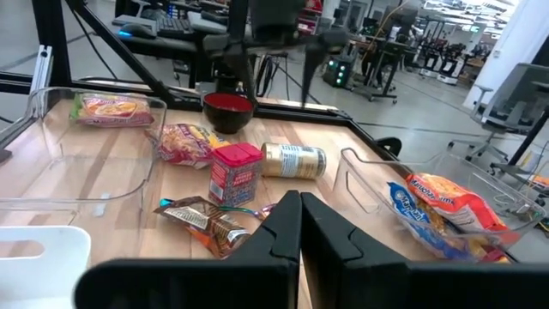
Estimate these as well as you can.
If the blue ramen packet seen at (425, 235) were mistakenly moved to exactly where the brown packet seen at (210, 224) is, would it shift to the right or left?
left
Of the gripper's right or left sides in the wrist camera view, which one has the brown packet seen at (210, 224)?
left
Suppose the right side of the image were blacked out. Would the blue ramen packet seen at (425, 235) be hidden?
yes
